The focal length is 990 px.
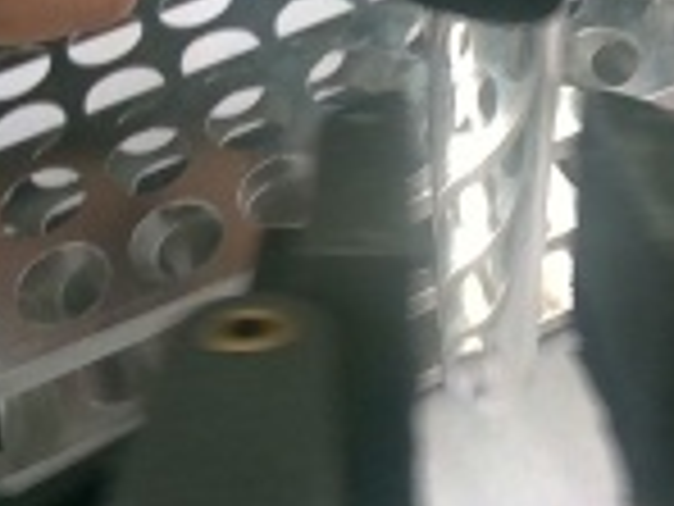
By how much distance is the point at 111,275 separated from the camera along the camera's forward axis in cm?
19.5

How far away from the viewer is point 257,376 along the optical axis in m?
0.07

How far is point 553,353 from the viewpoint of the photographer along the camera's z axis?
24.4cm

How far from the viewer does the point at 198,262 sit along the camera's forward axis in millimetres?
194

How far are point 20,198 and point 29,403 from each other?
4.4 cm

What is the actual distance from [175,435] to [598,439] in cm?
18.2

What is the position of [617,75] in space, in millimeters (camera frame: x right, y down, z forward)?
(58, -37, 198)

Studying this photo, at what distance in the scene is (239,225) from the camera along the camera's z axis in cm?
19.4

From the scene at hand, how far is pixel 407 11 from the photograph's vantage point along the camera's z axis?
0.22 meters

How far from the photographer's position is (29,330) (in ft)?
0.63

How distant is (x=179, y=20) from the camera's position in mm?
243

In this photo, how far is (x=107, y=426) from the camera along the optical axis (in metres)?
0.21

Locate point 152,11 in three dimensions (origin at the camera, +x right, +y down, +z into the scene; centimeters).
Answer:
(-4.4, -5.9, 24.2)

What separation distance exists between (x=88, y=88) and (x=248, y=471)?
0.18 m

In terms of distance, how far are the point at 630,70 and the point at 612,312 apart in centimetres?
12.6

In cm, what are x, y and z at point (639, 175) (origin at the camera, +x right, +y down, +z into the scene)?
(2.6, -0.7, 8.2)

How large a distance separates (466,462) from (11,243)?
0.11 meters
